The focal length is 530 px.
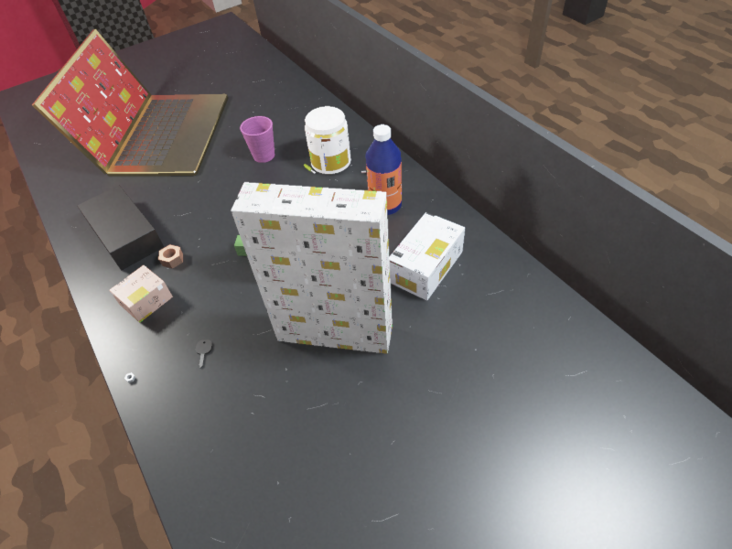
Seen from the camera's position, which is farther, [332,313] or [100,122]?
[100,122]

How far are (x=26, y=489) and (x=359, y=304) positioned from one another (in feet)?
5.00

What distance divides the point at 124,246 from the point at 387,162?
51.1 centimetres

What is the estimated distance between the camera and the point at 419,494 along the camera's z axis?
2.355ft

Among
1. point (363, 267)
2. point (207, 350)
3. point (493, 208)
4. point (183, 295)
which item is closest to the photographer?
point (363, 267)

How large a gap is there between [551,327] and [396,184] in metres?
0.38

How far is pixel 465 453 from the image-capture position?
74.9cm

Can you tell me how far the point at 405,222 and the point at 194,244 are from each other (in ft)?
1.38

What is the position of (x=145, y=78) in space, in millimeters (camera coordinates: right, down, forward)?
(-608, -542, 1464)

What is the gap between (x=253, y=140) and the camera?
1.14 metres

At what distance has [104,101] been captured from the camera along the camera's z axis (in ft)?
4.04

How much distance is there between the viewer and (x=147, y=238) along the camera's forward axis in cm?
100.8

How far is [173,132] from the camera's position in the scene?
126.9 centimetres

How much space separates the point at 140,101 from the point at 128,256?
0.54 metres

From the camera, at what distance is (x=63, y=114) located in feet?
3.66

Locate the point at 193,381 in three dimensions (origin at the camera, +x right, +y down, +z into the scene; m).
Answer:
(-0.277, 0.171, 0.851)

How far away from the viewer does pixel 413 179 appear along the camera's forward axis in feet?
3.69

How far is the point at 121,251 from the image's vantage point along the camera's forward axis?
986 millimetres

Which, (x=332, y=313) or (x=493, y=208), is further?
(x=493, y=208)

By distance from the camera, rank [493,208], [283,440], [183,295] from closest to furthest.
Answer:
[283,440]
[183,295]
[493,208]

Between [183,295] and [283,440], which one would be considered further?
[183,295]

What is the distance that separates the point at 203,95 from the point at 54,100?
0.36 meters

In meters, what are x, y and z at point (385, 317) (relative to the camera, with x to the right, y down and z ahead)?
(0.029, 0.064, 0.784)
